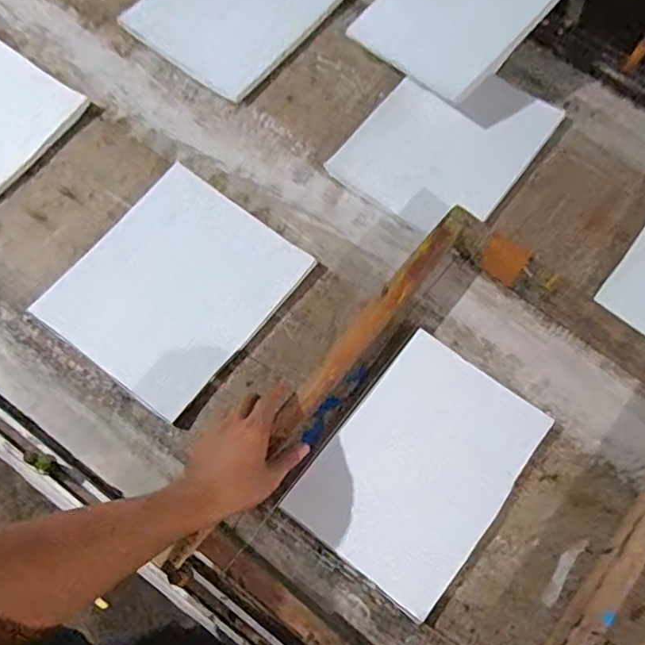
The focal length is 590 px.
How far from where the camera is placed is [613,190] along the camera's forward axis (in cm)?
80.5

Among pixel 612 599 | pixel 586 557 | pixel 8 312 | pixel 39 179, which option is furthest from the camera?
pixel 39 179

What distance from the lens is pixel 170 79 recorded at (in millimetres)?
843

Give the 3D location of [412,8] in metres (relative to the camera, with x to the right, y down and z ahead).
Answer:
(0.126, -0.435, 0.877)

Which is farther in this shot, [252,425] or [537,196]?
[537,196]

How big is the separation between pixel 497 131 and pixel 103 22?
0.570 meters

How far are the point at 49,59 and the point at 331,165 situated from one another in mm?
422

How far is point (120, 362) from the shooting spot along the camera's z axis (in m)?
0.696

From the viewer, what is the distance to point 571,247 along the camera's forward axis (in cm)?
77.4

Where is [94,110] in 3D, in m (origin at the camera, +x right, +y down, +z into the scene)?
(-0.302, -0.276, 0.814)

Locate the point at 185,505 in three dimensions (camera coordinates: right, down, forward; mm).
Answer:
(-122, 164, 507)

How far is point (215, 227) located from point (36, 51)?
38.5 cm

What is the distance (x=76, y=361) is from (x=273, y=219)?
11.81 inches

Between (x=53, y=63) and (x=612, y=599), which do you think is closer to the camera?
(x=612, y=599)

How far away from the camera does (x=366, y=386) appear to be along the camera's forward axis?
27.57 inches

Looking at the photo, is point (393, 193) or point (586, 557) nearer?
point (586, 557)

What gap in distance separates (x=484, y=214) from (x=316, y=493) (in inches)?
16.56

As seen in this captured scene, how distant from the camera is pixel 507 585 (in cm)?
60.6

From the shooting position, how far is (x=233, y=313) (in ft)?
2.358

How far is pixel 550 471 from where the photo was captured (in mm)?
662

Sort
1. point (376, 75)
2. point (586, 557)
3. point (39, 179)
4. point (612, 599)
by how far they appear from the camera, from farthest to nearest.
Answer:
point (376, 75), point (39, 179), point (586, 557), point (612, 599)

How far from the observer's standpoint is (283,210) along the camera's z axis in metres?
0.782

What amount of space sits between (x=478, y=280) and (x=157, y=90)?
50.3 cm
